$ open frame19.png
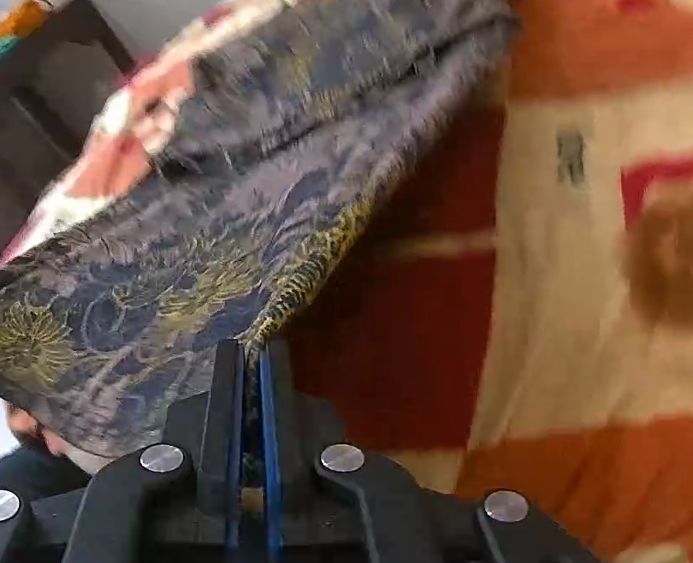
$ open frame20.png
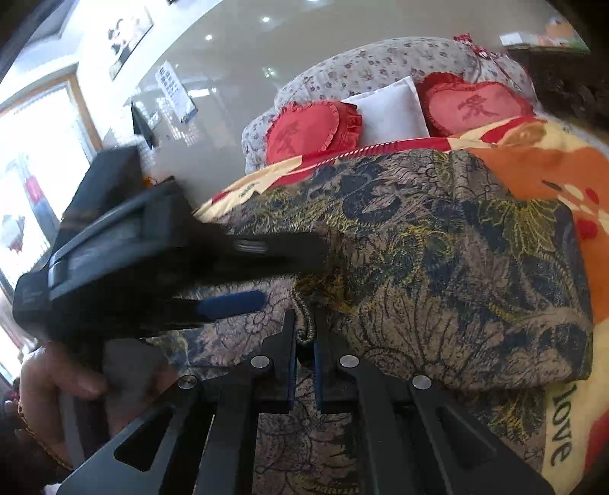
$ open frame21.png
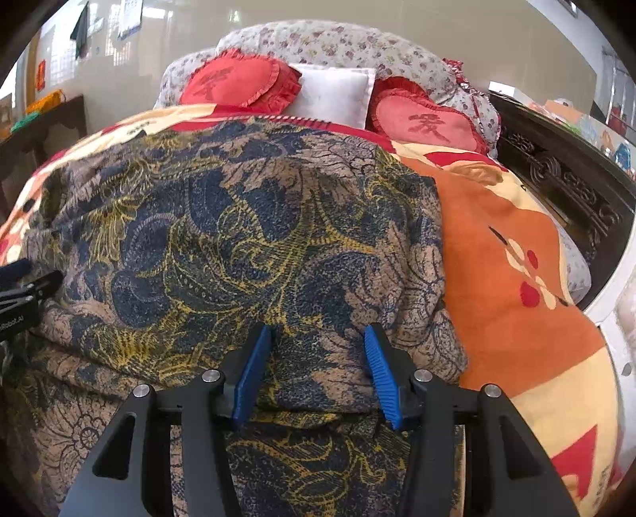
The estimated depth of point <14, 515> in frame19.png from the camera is 6.2 centimetres.
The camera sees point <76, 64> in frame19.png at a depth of 205.0 centimetres.
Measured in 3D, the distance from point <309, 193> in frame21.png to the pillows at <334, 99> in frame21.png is 58.9 centimetres.
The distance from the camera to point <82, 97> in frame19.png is 222.5 centimetres.
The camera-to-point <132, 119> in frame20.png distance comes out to 135.6 centimetres.
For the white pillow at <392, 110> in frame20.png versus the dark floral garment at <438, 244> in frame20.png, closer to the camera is the dark floral garment.
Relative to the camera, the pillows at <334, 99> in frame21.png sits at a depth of 55.7 centimetres.
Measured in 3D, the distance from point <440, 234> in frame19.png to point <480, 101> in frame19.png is 13.2 centimetres.
